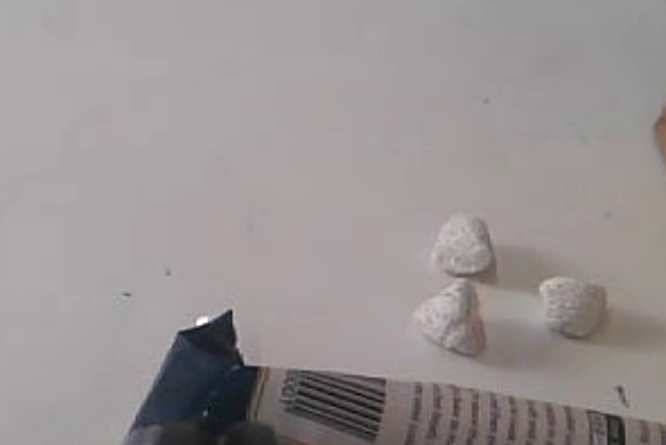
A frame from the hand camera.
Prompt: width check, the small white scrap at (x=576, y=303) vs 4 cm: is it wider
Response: Nope.

